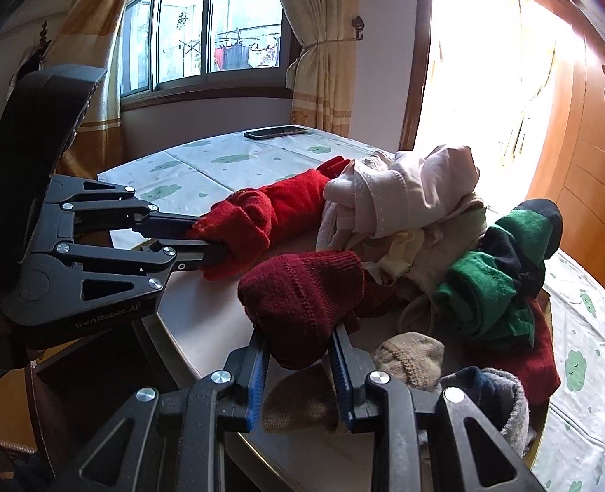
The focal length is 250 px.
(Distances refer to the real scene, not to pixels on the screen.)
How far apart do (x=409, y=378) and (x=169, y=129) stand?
1839mm

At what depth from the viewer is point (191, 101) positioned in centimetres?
126.4

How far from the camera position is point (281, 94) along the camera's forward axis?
3.576 feet

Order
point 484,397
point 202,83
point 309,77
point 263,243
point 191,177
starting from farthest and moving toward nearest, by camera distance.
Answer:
1. point 202,83
2. point 309,77
3. point 191,177
4. point 263,243
5. point 484,397

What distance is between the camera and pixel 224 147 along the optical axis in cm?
46.2

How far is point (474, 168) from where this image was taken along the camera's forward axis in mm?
167

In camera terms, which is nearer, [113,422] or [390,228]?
[113,422]

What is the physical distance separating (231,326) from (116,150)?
6.983 feet

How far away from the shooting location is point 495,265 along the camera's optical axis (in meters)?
0.128

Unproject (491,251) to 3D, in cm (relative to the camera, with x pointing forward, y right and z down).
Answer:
(15.0, 14.0, 0.1)

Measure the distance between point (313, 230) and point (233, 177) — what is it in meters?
0.155

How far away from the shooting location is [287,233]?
0.234 meters

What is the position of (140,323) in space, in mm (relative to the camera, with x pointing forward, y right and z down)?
(159, -124, 57)

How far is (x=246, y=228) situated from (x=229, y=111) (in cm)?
133.5

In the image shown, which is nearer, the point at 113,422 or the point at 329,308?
the point at 113,422

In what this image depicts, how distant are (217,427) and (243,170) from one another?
346 millimetres

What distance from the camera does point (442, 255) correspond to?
0.172 metres

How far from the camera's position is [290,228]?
23.4cm

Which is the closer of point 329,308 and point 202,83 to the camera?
point 329,308

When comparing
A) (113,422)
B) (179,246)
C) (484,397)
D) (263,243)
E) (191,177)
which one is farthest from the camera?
(191,177)

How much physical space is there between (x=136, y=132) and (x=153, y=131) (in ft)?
0.818

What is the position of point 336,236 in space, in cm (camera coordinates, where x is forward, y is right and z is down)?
(18.2, 2.4, -0.7)

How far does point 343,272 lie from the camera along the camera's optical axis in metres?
0.114
